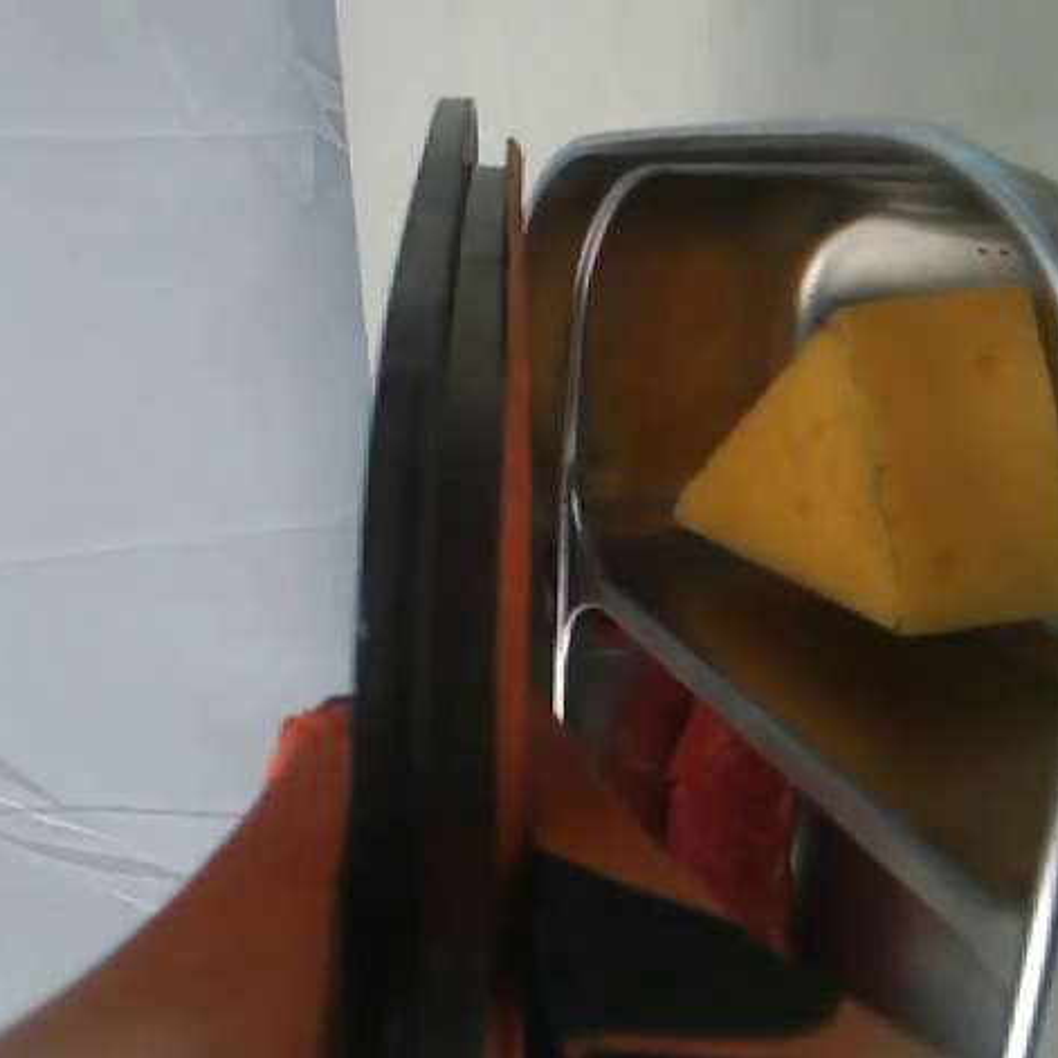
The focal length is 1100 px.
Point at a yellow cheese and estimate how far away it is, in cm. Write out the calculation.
Pixel: (908, 472)
Edge pixels: (848, 307), (894, 632)
Apparent span = √((894 − 848)² + (632 − 307)²) = 328 px
Real span ≈ 4.9 cm
Depth = focal length × real span / apparent span = 1100 × 4.9 / 328 = 16.4 cm
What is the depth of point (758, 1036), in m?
0.061
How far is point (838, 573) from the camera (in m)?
0.171
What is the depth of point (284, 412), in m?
0.681
